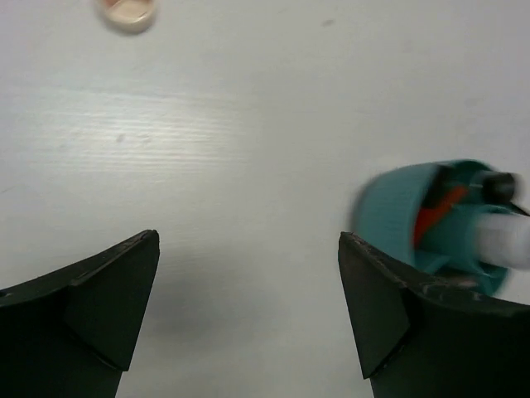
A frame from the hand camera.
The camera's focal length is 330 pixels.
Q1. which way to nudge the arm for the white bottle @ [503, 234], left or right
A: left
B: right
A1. B

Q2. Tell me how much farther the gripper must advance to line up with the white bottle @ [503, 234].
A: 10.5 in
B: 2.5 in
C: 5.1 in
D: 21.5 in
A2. B

